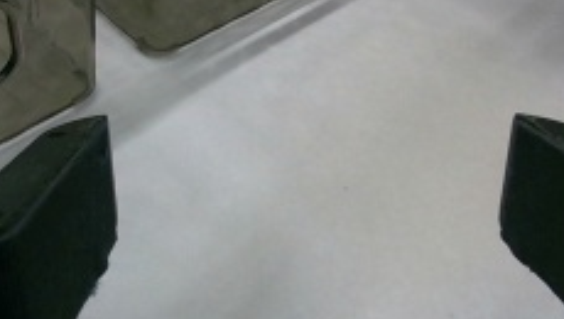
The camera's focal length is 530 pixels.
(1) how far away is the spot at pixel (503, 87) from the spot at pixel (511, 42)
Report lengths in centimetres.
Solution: 4 centimetres
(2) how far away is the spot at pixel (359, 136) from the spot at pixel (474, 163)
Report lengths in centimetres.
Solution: 5 centimetres
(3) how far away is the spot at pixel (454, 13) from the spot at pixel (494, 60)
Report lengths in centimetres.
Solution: 4 centimetres
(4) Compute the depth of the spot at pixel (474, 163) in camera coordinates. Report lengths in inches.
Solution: 9 inches
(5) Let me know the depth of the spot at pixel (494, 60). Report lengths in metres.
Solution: 0.29 metres
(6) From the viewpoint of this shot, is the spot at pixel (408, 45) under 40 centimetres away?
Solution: yep
